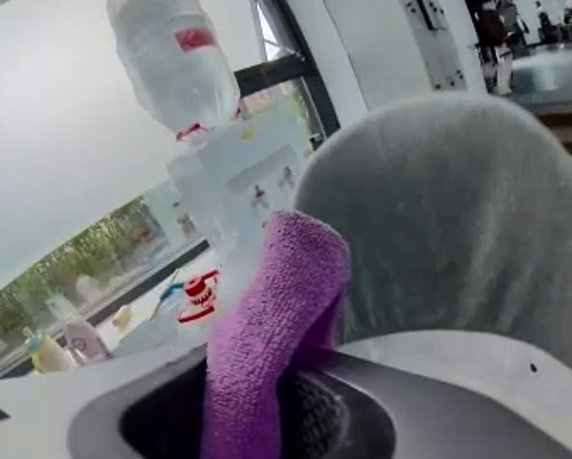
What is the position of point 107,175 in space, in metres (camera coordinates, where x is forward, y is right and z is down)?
(0.977, -0.807, -0.244)

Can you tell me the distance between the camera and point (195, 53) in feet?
1.732

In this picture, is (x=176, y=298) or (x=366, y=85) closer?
(x=176, y=298)

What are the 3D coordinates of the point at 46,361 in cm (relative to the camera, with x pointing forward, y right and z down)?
(65.4, -86.9, 52.2)

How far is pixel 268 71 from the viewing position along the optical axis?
4.576 feet

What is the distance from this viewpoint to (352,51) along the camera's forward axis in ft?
4.326

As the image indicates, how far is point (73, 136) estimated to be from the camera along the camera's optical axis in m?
0.848

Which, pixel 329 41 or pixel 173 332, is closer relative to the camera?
pixel 173 332

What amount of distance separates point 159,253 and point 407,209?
52.45 inches

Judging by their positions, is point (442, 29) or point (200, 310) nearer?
point (200, 310)

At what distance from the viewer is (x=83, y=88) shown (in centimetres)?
83.6

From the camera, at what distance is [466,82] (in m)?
1.577

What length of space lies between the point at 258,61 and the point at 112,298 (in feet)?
5.176

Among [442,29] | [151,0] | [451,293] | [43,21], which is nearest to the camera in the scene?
[451,293]

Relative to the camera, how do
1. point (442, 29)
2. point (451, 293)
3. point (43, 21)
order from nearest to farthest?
point (451, 293)
point (43, 21)
point (442, 29)

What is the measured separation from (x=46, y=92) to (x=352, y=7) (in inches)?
63.47

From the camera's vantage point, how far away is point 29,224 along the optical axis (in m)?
0.773

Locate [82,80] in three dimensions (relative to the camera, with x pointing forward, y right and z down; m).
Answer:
(0.822, -0.899, -0.676)

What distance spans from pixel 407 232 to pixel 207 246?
113.5cm

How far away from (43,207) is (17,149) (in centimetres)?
27.9

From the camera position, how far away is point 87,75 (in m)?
0.831

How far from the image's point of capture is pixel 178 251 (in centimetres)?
127.0

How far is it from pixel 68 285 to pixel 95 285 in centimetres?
14.1
